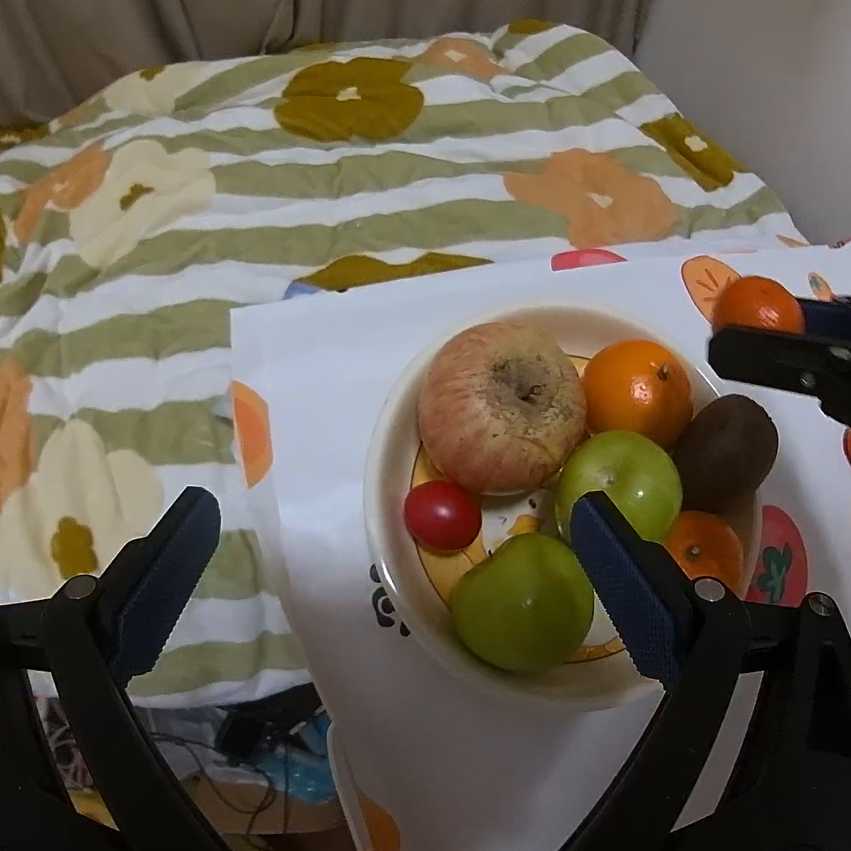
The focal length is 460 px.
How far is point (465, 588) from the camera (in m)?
0.15
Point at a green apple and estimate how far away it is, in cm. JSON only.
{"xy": [520, 610], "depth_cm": 13.6}
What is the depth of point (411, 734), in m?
0.15
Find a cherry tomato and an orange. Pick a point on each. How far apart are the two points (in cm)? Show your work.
Cherry tomato: pixel (442, 516), depth ≈ 17.4 cm
Orange: pixel (635, 383), depth ≈ 18.3 cm
Offset in the image plane ≈ 10.2 cm
Depth offset = 18.3 − 17.4 = 0.9 cm
Distance = √(offset in the image plane² + depth offset²) = √(10.2² + 0.9²) = 10.2 cm
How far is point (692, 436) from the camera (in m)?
0.18
